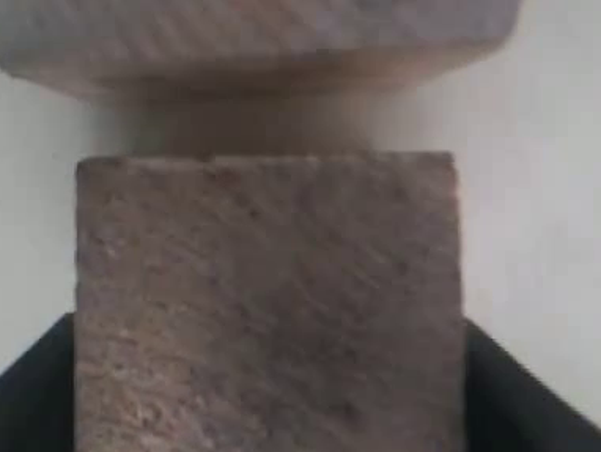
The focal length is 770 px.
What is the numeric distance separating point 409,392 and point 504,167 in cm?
5.9

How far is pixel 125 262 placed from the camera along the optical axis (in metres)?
0.09

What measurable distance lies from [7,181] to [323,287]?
6.9 centimetres

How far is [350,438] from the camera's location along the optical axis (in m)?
0.09

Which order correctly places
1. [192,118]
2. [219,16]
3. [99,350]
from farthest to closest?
[192,118] → [99,350] → [219,16]

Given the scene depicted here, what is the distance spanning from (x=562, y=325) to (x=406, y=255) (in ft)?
0.20

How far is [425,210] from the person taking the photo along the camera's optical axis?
0.304 feet

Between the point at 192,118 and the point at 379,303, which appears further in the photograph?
the point at 192,118

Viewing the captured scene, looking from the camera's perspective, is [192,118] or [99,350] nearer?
[99,350]

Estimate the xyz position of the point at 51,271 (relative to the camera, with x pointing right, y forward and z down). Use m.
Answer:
(-0.043, 0.135, 0.008)

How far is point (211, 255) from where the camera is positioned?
9.0 cm

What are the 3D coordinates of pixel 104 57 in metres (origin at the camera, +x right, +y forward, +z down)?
(-0.018, 0.068, -0.015)

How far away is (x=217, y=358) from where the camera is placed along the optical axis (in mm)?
91

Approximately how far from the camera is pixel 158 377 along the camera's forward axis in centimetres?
9.1

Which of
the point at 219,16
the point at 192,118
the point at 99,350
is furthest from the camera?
the point at 192,118

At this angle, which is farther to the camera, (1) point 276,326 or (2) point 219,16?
(1) point 276,326

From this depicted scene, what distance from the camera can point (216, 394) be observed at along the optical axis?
0.09 m

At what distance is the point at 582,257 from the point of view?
14.1cm

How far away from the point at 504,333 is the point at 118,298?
0.08 metres

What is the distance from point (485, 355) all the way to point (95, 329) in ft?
0.17

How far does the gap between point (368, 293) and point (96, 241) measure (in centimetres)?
3.2

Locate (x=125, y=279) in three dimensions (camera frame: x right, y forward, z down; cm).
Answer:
(-2.0, 9.0, 0.6)

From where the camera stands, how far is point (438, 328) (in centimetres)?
9.4
